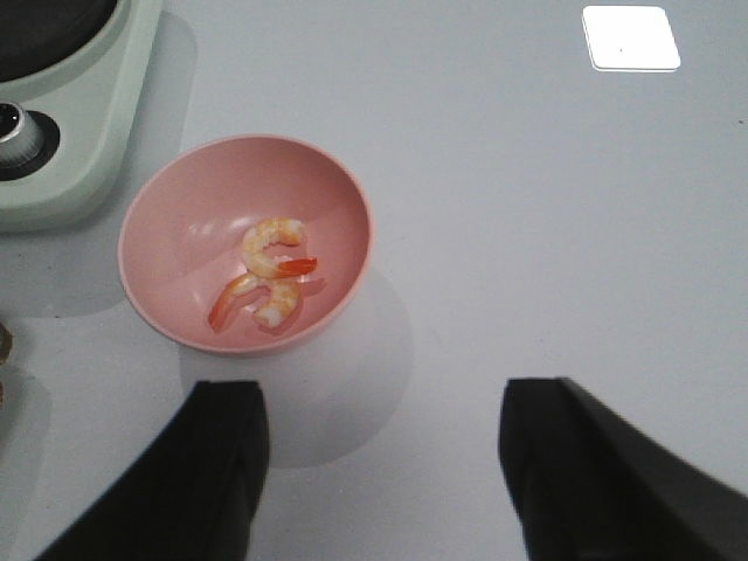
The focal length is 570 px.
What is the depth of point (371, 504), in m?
0.304
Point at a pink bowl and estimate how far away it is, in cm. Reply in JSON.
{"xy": [188, 219], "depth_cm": 34.3}
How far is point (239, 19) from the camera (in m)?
0.472
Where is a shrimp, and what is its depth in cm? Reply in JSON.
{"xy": [274, 230], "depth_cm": 35.7}
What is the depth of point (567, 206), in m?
0.389
